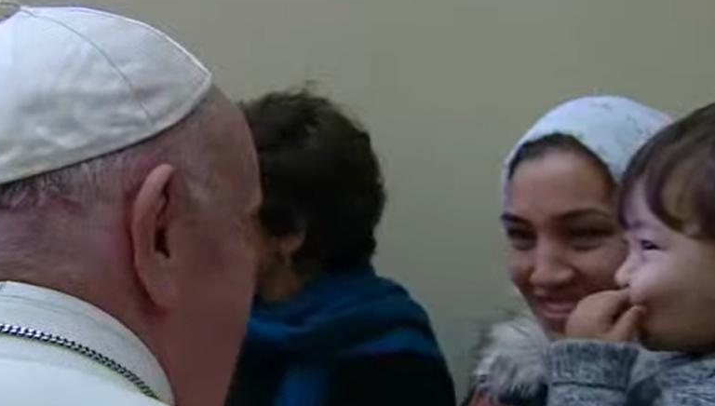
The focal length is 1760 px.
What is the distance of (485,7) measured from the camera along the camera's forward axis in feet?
9.33

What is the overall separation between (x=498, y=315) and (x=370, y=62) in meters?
0.50

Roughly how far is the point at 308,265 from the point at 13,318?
4.28 feet

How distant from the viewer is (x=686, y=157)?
1.65 meters

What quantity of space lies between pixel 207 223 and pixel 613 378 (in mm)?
566

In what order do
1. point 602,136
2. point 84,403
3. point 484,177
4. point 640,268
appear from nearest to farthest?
point 84,403 < point 640,268 < point 602,136 < point 484,177

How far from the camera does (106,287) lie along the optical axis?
1.18 meters

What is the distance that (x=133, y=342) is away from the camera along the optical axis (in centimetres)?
118

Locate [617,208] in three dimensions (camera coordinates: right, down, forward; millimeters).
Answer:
(268, 5, 1808)

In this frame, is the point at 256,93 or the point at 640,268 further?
the point at 256,93

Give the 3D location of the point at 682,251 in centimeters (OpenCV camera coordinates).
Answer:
(30, 5, 163)

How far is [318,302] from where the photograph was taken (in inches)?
94.9

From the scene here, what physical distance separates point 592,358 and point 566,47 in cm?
122

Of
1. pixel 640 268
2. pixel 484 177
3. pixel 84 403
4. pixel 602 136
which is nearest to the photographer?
pixel 84 403

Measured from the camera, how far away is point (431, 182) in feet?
9.46

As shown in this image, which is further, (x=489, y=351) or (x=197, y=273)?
(x=489, y=351)

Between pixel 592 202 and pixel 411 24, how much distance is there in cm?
80

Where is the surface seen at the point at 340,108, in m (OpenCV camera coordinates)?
(-0.03, -0.14, 2.59)

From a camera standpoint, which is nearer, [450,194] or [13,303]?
[13,303]

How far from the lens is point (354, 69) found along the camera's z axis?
9.42 ft

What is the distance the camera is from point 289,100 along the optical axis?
2486 mm

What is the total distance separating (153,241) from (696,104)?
5.75ft

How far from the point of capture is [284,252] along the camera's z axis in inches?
95.9
